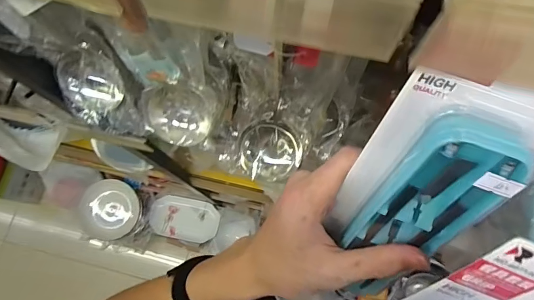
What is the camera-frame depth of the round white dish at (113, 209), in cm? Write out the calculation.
Opposite edges: (78, 209), (141, 209)
Physical size parallel to the image plane ≈ 23.6 cm
Size in pixels = 141 - 78 = 63 px
Focal length ≈ 390 px
Depth = focal length · physical size / size in pixels = 390 · 23.6 / 63 = 146.1 cm
